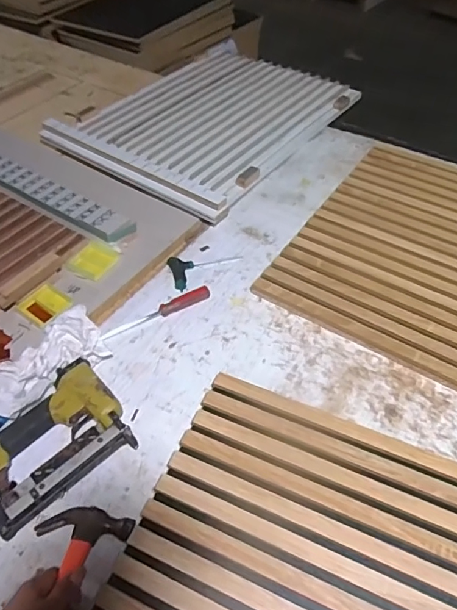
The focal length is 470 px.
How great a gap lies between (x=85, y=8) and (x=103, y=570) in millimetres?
2065

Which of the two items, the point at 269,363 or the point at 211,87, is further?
the point at 211,87

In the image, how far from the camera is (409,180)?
3.021 ft

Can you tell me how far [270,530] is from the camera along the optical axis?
51.1 centimetres

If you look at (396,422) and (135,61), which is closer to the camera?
(396,422)

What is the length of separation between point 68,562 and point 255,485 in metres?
0.214

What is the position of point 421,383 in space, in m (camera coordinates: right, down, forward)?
(0.270, 0.110, 0.652)

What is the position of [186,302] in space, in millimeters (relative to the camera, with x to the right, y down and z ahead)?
(-67, -3, 746)

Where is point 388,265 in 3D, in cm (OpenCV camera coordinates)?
(26.8, -6.7, 78.3)

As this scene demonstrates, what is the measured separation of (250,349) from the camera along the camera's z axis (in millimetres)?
695

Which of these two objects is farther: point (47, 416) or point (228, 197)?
point (228, 197)

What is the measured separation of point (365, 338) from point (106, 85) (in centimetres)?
101.5

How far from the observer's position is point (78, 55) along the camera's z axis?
4.626 ft

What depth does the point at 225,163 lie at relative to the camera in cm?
98.5

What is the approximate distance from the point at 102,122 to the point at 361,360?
814 millimetres

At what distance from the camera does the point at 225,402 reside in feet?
2.037

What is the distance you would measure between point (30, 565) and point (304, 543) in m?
0.299

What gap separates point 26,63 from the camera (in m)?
1.336

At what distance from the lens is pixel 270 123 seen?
1.083 meters

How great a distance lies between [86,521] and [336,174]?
786mm

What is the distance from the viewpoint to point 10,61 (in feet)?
4.392

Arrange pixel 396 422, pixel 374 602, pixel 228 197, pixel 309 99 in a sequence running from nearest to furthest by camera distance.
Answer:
pixel 374 602
pixel 396 422
pixel 228 197
pixel 309 99

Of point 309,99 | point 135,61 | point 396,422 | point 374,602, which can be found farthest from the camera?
point 135,61
